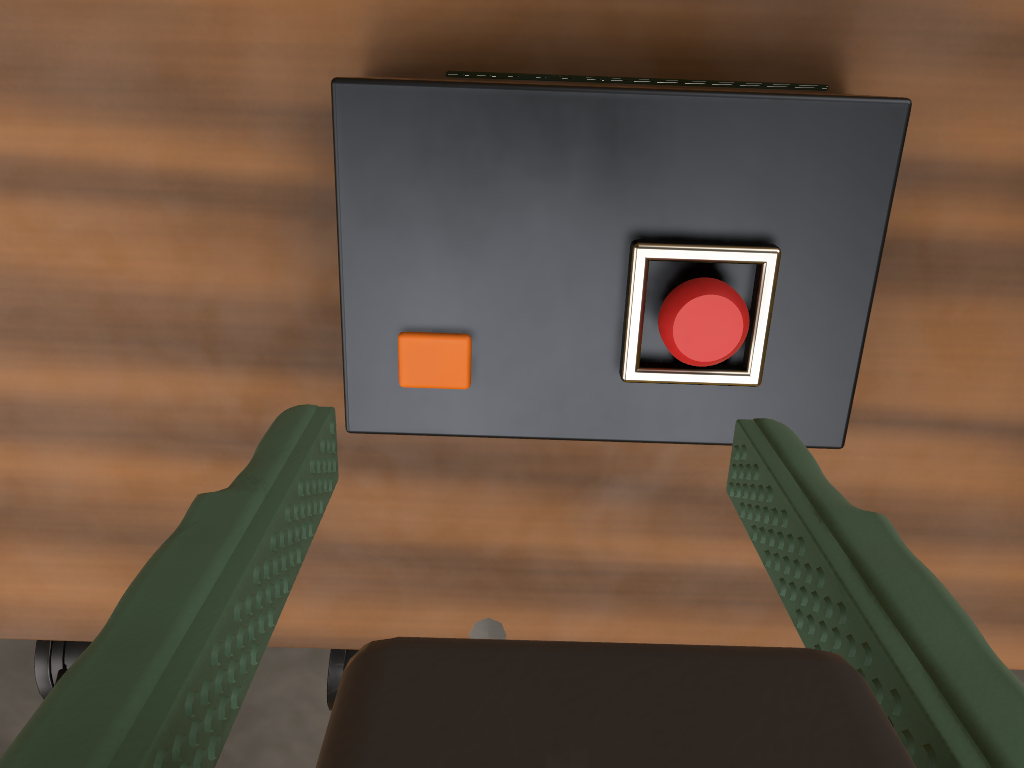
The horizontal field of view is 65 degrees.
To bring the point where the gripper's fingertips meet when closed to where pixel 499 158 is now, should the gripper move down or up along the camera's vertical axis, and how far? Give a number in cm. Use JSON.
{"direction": "up", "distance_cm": 8.5}

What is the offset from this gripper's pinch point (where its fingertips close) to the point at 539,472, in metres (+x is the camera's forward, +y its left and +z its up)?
(0.189, -0.007, -0.025)

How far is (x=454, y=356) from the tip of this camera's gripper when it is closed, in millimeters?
112

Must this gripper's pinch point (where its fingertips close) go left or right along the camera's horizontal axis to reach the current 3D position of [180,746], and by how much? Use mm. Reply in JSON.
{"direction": "left", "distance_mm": 40}

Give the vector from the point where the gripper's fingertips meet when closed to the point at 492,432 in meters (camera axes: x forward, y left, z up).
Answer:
(0.122, 0.012, -0.004)

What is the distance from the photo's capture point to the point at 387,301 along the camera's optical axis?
273 mm

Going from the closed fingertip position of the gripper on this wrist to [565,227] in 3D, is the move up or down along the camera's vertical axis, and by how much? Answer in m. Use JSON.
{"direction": "up", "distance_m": 0.064}

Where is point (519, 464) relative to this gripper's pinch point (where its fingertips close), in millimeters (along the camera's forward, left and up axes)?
(187, 1, -22)

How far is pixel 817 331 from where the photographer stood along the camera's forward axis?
0.906 feet

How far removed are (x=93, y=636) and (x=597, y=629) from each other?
24.1cm

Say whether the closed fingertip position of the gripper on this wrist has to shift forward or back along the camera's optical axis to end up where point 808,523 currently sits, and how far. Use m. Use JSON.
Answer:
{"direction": "back", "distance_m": 0.041}

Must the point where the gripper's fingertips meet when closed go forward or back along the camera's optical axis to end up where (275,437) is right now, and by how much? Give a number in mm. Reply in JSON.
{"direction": "back", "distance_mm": 20}

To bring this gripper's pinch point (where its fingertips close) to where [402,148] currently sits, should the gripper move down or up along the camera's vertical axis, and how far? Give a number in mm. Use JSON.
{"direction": "up", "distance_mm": 88}

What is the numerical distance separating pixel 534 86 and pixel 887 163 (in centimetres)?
11.4

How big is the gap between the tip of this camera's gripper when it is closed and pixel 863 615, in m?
0.077

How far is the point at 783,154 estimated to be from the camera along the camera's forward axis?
255 mm

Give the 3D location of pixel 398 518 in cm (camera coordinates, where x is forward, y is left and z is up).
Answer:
(36.5, 5.1, -6.1)

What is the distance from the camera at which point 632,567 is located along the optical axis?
0.374 m

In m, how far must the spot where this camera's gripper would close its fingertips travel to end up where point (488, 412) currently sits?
0.120

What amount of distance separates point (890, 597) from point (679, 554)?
10.63 inches
